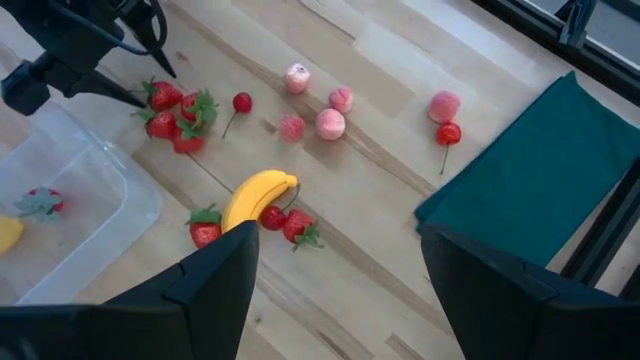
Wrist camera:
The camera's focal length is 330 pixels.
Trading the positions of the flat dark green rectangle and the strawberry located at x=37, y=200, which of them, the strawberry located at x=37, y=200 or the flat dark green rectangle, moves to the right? The strawberry
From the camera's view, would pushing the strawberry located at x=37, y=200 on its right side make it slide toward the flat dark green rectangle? No
